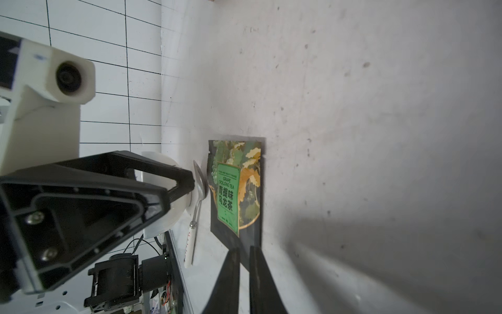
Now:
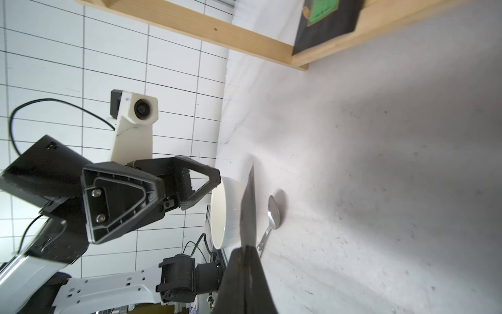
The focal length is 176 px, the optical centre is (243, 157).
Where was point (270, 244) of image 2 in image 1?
[201, 218]
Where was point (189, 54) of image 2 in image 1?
[110, 18]
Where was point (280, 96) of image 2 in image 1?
[199, 44]
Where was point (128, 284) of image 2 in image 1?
[39, 303]
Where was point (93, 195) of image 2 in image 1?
moved
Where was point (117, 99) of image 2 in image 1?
moved
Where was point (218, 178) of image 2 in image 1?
moved
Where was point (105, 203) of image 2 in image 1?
moved
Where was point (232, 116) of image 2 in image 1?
[168, 89]
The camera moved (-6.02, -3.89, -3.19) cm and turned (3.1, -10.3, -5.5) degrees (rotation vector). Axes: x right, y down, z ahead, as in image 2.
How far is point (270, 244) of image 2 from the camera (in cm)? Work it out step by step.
Same point in image 1: (201, 218)
Lens distortion: small, but non-square pixels can throw off triangulation
Depth ~ 26.2 cm
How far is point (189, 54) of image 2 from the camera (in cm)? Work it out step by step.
Same point in image 1: (110, 18)
Lens distortion: small, but non-square pixels can throw off triangulation
Depth ~ 62.1 cm
